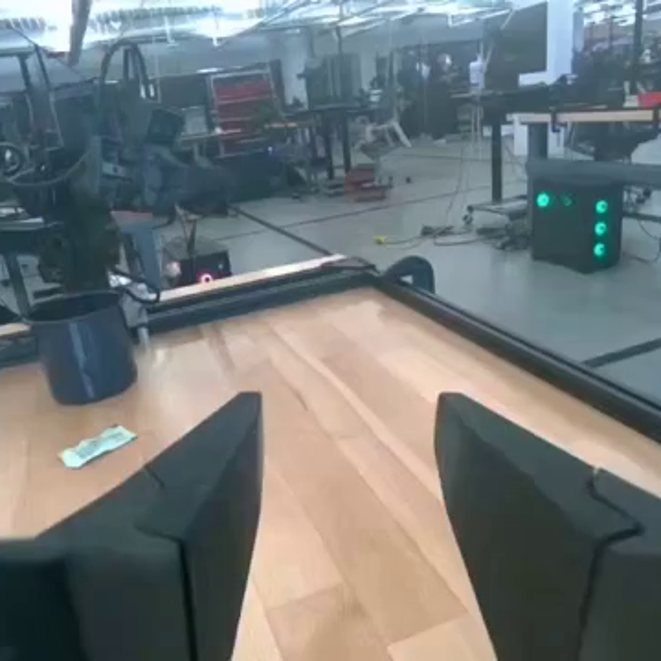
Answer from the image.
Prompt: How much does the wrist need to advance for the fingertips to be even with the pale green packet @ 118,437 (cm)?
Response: 35 cm

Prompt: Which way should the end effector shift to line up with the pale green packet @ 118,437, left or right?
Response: left

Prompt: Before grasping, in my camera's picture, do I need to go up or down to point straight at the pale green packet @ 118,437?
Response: down

